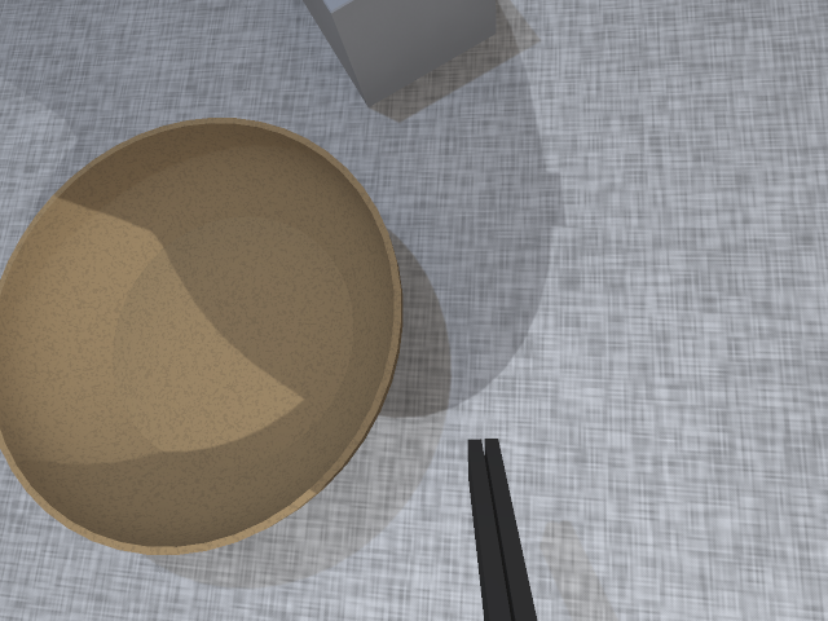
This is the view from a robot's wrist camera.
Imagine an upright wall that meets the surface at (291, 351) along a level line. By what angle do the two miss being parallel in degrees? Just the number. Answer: 90
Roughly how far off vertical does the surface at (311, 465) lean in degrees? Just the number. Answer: 43
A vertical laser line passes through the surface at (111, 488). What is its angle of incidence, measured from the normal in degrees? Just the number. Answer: 53
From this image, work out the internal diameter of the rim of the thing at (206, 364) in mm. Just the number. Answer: 141
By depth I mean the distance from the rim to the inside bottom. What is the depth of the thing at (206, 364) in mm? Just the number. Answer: 33
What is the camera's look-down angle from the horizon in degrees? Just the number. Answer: 74
